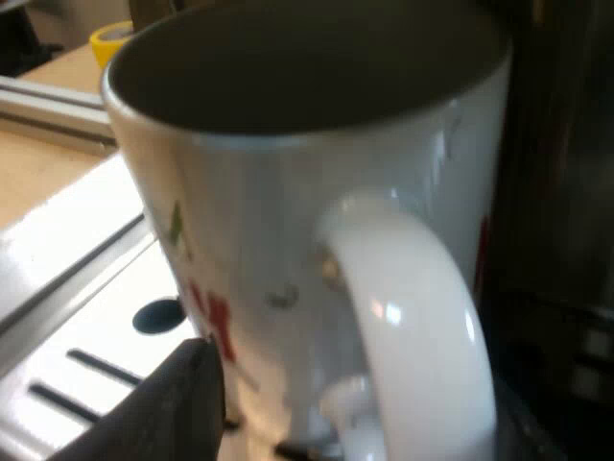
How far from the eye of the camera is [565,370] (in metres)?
0.174

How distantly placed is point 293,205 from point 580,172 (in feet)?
0.320

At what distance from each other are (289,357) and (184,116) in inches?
2.20

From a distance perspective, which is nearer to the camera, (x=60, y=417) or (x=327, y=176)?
(x=327, y=176)

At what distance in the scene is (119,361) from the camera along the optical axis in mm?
189

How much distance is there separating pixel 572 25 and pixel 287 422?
4.58 inches

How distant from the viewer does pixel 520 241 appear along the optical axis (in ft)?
0.604

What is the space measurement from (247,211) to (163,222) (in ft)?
0.084

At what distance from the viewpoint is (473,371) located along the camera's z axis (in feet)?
0.257

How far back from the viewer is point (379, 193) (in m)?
0.099

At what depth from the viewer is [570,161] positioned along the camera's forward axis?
159 millimetres

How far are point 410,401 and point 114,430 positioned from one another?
0.137 ft

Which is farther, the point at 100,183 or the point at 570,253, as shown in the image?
the point at 100,183

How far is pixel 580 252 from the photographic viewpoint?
0.581 feet

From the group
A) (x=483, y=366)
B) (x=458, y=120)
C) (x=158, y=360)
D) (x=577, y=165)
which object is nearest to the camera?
(x=483, y=366)

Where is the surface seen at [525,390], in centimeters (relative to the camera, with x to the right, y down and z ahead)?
(6.0, 4.3, 17.0)

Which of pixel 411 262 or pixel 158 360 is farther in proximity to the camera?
pixel 158 360

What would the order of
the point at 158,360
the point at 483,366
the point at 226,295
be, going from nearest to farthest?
the point at 483,366, the point at 226,295, the point at 158,360

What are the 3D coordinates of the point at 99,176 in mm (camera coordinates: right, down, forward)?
(-107, -32, 291)

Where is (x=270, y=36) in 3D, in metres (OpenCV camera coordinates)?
(-0.010, -0.046, 0.133)

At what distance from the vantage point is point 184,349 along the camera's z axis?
0.119 metres

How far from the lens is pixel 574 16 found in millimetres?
133
